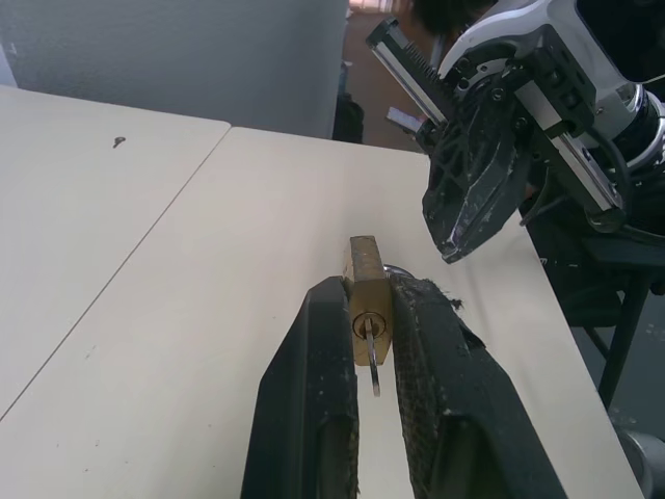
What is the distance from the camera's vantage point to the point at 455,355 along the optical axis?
0.221 ft

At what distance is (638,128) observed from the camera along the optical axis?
25.1 cm

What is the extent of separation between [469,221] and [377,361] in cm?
6.3

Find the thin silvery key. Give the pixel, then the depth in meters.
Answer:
[372, 353], 0.099 meters

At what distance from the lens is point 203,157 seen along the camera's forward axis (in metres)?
0.512

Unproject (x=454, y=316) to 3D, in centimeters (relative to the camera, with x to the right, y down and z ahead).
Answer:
(2.3, 1.2, 7.7)

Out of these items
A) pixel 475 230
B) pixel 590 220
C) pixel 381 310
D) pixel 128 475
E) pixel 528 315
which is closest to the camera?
pixel 381 310

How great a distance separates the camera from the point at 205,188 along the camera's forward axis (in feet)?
1.499

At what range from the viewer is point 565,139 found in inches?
5.91

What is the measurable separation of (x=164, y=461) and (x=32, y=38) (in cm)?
69.9

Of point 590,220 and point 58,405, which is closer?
point 590,220

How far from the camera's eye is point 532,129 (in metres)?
0.152

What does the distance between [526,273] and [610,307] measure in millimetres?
618

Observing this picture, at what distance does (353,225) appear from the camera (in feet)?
1.418

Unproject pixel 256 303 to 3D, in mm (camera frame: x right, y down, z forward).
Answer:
(-62, 42, 332)

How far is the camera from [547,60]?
0.463ft

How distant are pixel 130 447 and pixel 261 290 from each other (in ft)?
0.485

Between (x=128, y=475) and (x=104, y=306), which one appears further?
(x=104, y=306)
